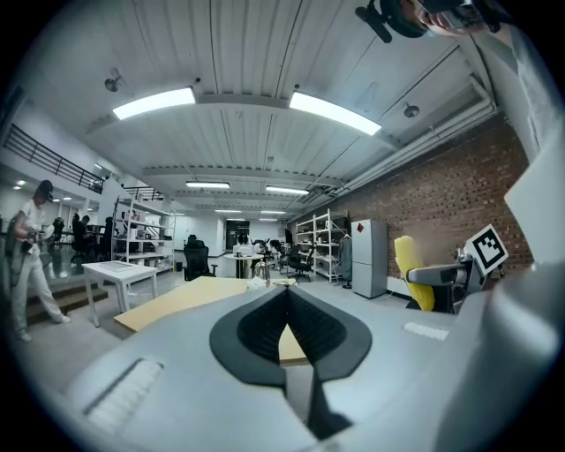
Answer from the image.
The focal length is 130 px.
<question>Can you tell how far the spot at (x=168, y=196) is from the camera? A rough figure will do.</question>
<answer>Roughly 12 ft from the viewpoint.</answer>
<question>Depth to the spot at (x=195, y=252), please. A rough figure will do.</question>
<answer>Somewhere near 8 ft.</answer>
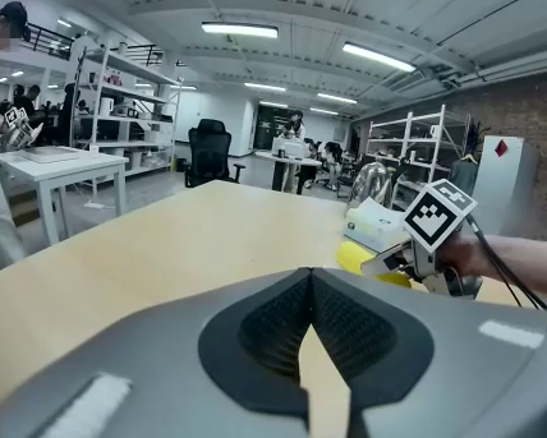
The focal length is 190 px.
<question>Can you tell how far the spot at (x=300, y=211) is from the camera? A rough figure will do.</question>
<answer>Roughly 2 ft from the viewpoint.</answer>
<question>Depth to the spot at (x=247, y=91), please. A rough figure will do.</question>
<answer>Somewhere near 15 ft.</answer>
